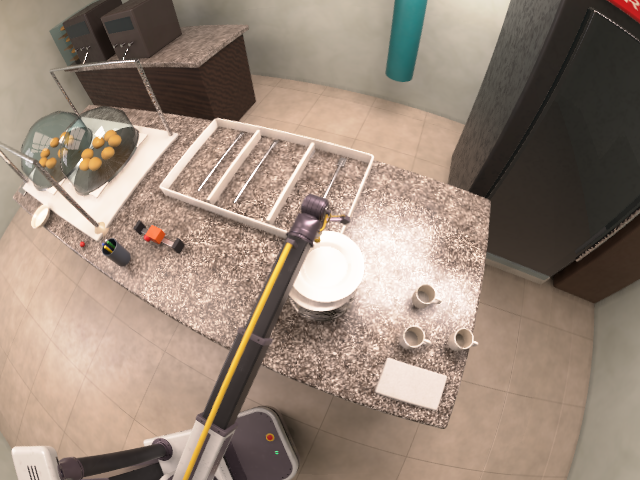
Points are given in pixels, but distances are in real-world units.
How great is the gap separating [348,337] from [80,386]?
7.500ft

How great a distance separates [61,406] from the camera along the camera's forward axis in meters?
1.552

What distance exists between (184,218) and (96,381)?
1.685 m

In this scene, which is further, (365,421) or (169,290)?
(365,421)

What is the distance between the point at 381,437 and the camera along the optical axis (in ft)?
5.170

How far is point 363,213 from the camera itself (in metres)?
1.312

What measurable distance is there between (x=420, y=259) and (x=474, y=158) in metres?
0.944

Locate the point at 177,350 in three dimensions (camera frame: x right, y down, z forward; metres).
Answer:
(-1.011, 0.784, 1.855)

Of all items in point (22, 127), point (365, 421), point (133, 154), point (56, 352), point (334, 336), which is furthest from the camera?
point (22, 127)

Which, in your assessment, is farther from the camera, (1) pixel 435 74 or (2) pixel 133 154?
(1) pixel 435 74

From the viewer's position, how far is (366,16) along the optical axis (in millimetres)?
2289

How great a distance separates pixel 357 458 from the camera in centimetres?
151.4

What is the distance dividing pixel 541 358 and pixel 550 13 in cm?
223.2

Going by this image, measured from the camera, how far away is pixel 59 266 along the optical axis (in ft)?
7.112

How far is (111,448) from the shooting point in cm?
145.4

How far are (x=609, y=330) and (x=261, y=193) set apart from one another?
2.855 m

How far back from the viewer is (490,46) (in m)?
2.024

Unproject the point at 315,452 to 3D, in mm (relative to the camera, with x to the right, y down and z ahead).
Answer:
(-28, 1329, 1542)

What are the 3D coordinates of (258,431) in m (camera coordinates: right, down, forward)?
(-0.343, 1.067, 1.404)

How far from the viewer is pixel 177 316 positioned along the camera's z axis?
3.606 feet

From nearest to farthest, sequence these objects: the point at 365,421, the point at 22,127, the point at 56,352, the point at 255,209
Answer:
the point at 255,209 → the point at 365,421 → the point at 56,352 → the point at 22,127

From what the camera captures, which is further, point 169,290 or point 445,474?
point 445,474

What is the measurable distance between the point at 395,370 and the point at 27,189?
2704mm
